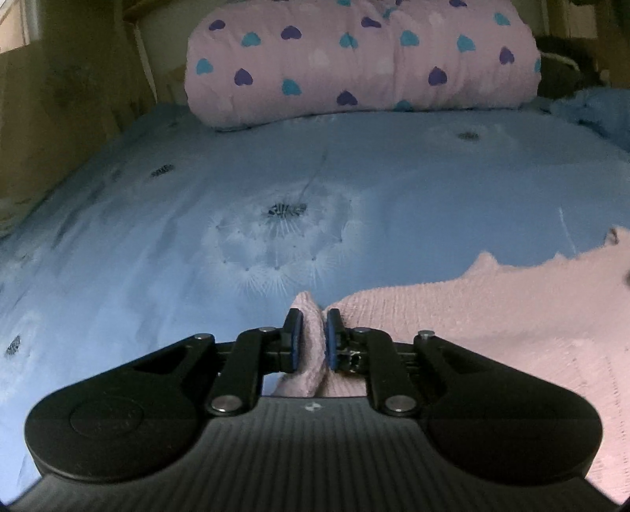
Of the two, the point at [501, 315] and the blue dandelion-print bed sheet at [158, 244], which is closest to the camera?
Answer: the point at [501, 315]
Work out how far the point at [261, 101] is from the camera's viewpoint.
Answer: approximately 0.612 meters
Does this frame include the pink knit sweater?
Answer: yes
